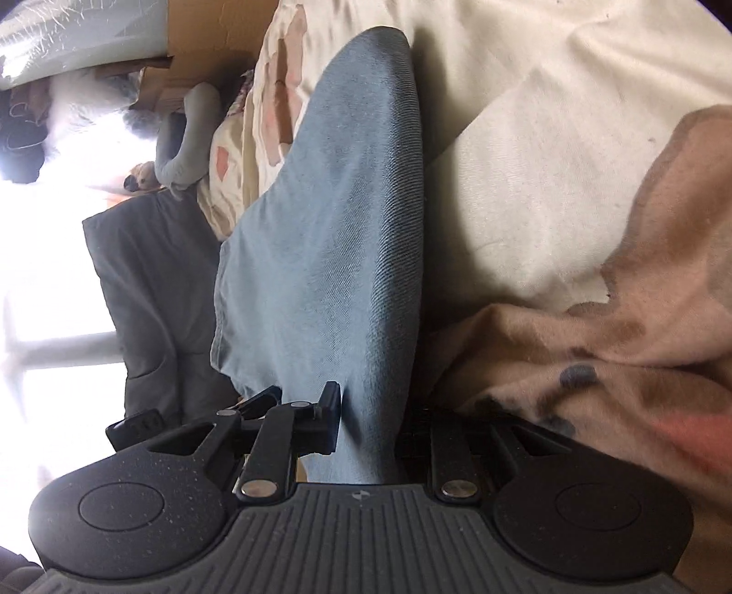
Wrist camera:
The surface at x=355, y=533 has a depth from the camera of 4.7 cm.
A straight line from the surface at x=211, y=390 to the surface at x=179, y=105 would be 78.9 cm long.
The range from the camera to the surface at x=211, y=390 is 85.2 cm.
The surface at x=219, y=188 lies at roughly 65.8 cm from the camera.
A string stretched from the surface at x=213, y=112 to the surface at x=355, y=533 would measure 82.9 cm.
For the surface at x=284, y=137 versus the surface at x=179, y=105, the deeper object is the surface at x=179, y=105.
In this photo, of the surface at x=213, y=112 and the surface at x=579, y=188, the one closer to the camera is the surface at x=579, y=188.
